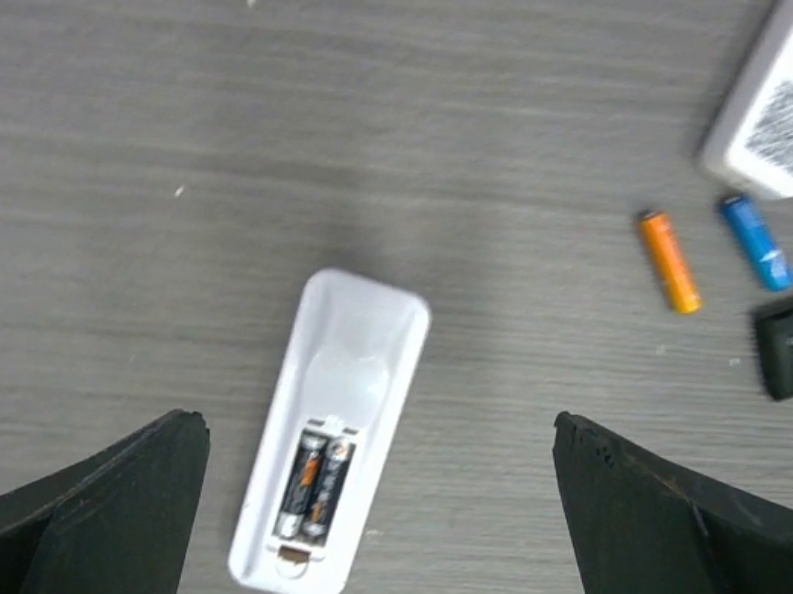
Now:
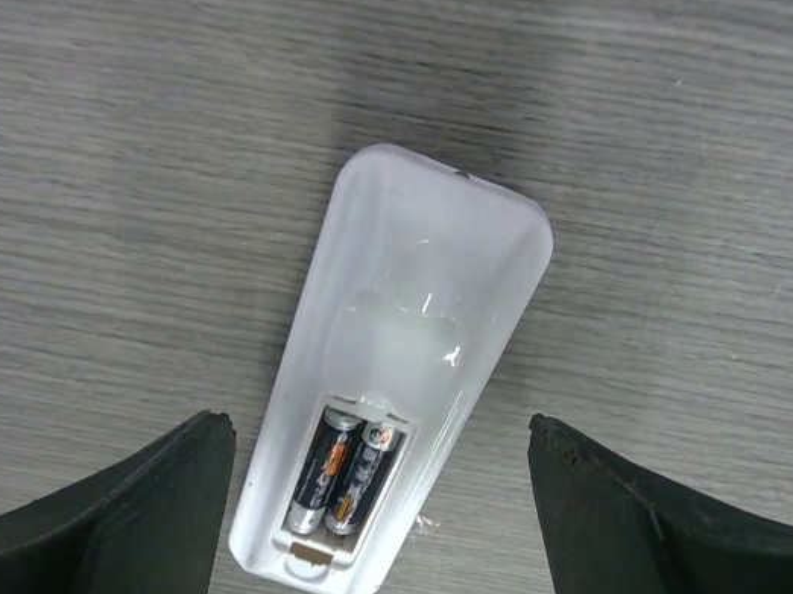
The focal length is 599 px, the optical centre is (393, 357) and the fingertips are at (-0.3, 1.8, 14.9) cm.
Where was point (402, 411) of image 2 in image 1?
[353, 424]
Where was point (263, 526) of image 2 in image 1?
[257, 536]
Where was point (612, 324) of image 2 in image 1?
[472, 367]
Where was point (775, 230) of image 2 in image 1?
[549, 301]
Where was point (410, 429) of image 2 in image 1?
[358, 440]
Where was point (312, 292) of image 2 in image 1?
[289, 356]
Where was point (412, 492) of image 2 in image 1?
[362, 498]
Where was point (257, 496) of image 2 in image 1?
[253, 511]
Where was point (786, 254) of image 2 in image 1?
[559, 314]
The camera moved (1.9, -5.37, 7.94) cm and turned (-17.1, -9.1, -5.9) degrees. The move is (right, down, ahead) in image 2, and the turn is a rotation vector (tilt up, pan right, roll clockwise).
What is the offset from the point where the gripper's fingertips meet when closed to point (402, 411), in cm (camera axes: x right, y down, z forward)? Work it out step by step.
Same point in image 1: (353, 424)
Lens distortion: small
With the camera's turn undone = (353, 424) rotated by (17.1, 9.1, 5.9) degrees = (452, 244)
Shift in y = 244 - 411 = -167 px
Pixels from centre = 244 - 357 = -113 px
Depth = (focal length * move down - pixels from centre * move ahead) / shift = (599 * (-5.37) - (-113) * 7.94) / (-167) = (-3216.63 - (-897.22)) / (-167) = -2319.41 / (-167) = 13.9 cm
Right of the camera = (x - centre x) * depth / focal length = (402 - 393) * 13.9 / 599 = 0.2 cm
Down from the camera = (y - centre y) * depth / focal length = (411 - 357) * 13.9 / 599 = 1.3 cm
From the fingertips = (right, down, depth) - fingertips = (0.2, 1.3, 13.9) - (-0.3, 1.8, 14.9) = (0.5, -0.5, -1.0) cm
If I closed now, would that point be between the fingertips? maybe
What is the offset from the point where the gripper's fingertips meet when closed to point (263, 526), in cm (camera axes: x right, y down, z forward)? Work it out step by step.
Same point in image 1: (257, 536)
Lens distortion: small
With the camera's turn undone = (257, 536) rotated by (17.1, 9.1, 5.9) degrees = (351, 341)
Shift in y = 341 - 526 = -185 px
Pixels from centre = 341 - 357 = -16 px
Depth = (focal length * move down - pixels from centre * move ahead) / shift = (599 * (-5.37) - (-16) * 7.94) / (-185) = (-3216.63 - (-127.04)) / (-185) = -3089.59 / (-185) = 16.7 cm
Right of the camera = (x - centre x) * depth / focal length = (263 - 393) * 16.7 / 599 = -3.6 cm
Down from the camera = (y - centre y) * depth / focal length = (526 - 357) * 16.7 / 599 = 4.7 cm
From the fingertips = (right, down, depth) - fingertips = (-3.6, 4.7, 16.7) - (-0.3, 1.8, 14.9) = (-3.3, 2.9, 1.8) cm
If I closed now, would that point be between the fingertips? no
